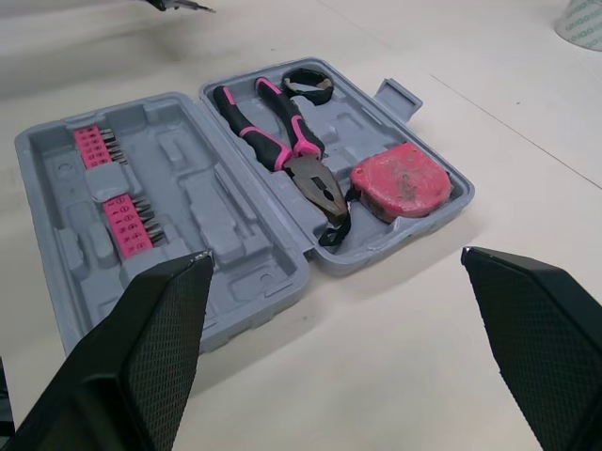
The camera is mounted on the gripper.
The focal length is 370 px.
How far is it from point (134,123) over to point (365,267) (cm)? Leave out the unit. 20.0
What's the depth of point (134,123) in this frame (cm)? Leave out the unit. 27.5
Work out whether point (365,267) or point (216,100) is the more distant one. point (216,100)
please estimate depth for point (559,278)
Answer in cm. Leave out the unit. 7.1
